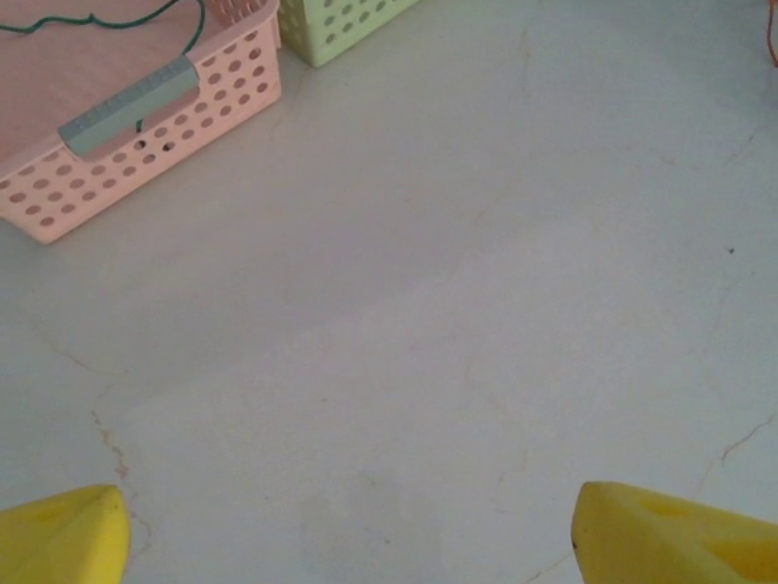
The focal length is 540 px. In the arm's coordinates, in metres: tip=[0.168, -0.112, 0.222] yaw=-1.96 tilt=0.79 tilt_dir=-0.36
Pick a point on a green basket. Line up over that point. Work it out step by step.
Green basket: pixel (327, 14)
Where the gripper would land: (363, 504)
Offset right in the image ≈ -0.016 m
Offset up in the image ≈ 0.294 m
Image right, in the arm's axes = (cos(yaw), sin(yaw)) = (cos(-1.96), sin(-1.96)) = (-0.379, -0.925)
Image up, in the arm's axes = (-sin(yaw), cos(yaw)) = (0.925, -0.379)
Move = offset right × image right + offset up × image up = -0.016 × (-0.379, -0.925) + 0.294 × (0.925, -0.379) = (0.278, -0.097) m
Goal = tip + move = (0.168, -0.112) + (0.278, -0.097) = (0.446, -0.209) m
Length of the move = √(0.278² + (-0.097)²) = 0.294 m
Lined up before moving (within 0.02 m)? 0.294 ≥ 0.02, so no
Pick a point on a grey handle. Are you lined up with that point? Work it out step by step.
Grey handle: pixel (87, 131)
Where the gripper would land: (363, 504)
Offset right in the image ≈ -0.138 m
Offset up in the image ≈ 0.184 m
Image right, in the arm's axes = (cos(yaw), sin(yaw)) = (cos(-1.96), sin(-1.96)) = (-0.379, -0.925)
Image up, in the arm's axes = (-sin(yaw), cos(yaw)) = (0.925, -0.379)
Move = offset right × image right + offset up × image up = -0.138 × (-0.379, -0.925) + 0.184 × (0.925, -0.379) = (0.223, 0.058) m
Goal = tip + move = (0.168, -0.112) + (0.223, 0.058) = (0.391, -0.054) m
Length of the move = √(0.223² + 0.058²) = 0.230 m
Lined up (within 0.02 m)? 0.230 ≥ 0.02, so no
